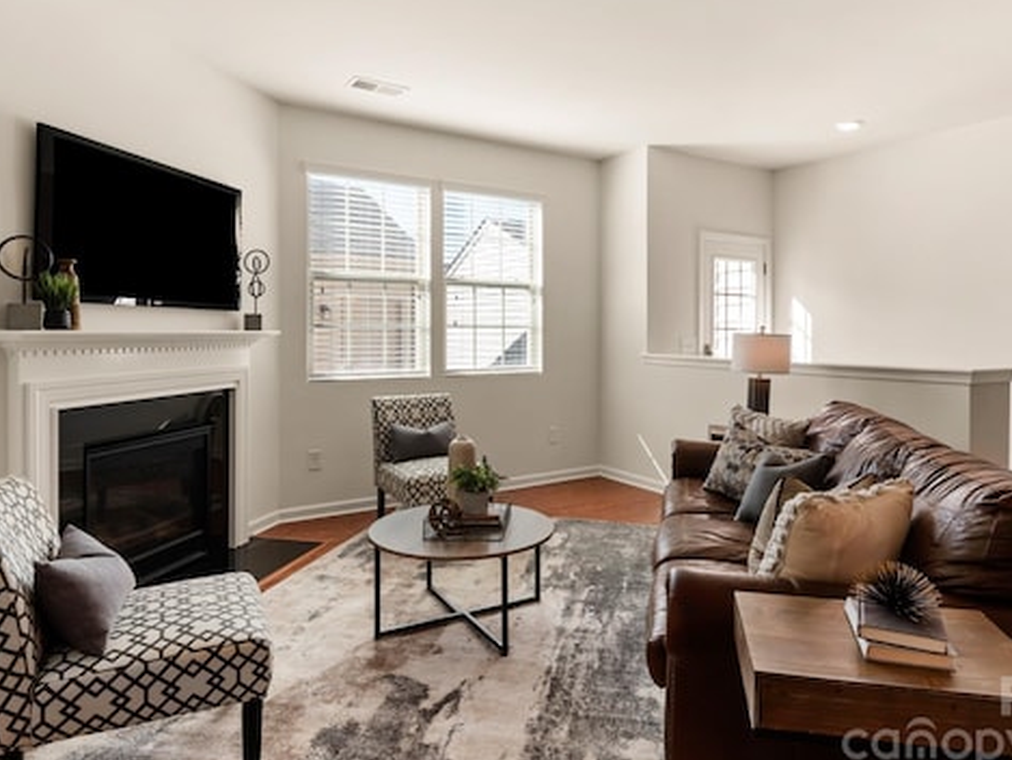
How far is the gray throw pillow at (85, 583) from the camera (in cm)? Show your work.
Opposite edges: (98, 540), (49, 644)
Actual size ≈ 29.4 cm
Apparent size = √((98 - 49)² + (644 - 540)²) = 115 px
Focal length ≈ 680 px
Distance from the camera = focal length · actual size / apparent size = 680 · 29.4 / 115 = 173.8 cm
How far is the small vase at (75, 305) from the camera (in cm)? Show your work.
Opposite edges: (66, 258), (75, 330)
Actual size ≈ 29.8 cm
Apparent size = √((75 - 66)² + (330 - 258)²) = 73 px
Distance from the camera = focal length · actual size / apparent size = 680 · 29.8 / 73 = 277.6 cm
